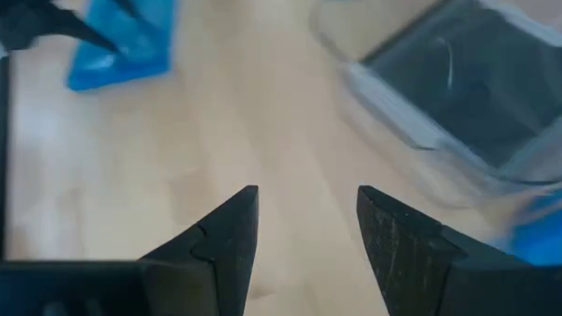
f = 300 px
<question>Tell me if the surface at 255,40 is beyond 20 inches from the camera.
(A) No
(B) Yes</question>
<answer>(A) No</answer>
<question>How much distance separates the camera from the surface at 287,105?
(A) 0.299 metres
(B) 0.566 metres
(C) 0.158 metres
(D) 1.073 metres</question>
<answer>(A) 0.299 metres</answer>
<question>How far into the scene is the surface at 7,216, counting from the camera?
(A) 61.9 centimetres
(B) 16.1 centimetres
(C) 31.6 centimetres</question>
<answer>(C) 31.6 centimetres</answer>
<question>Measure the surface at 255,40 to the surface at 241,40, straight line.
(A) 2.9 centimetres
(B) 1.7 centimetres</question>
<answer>(B) 1.7 centimetres</answer>
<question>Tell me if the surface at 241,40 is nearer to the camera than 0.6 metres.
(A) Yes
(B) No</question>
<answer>(A) Yes</answer>
